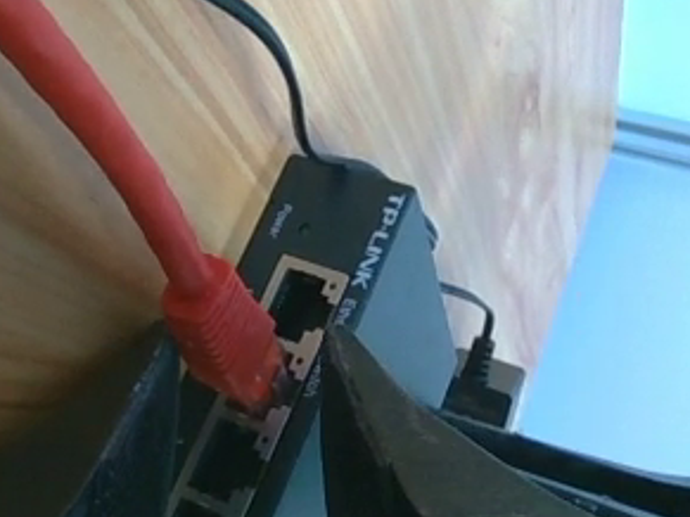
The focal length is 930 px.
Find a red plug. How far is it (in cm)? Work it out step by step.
Location: (221, 328)
Endpoints: (190, 368), (265, 310)
Size in pixels = √((265 - 190)² + (368 - 310)²) = 95 px
Physical size ≈ 1.5 cm
Depth = focal length × physical size / size in pixels = 930 × 1.5 / 95 = 14.7 cm
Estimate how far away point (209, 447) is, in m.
0.157
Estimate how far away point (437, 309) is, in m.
0.205
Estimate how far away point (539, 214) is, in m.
0.494
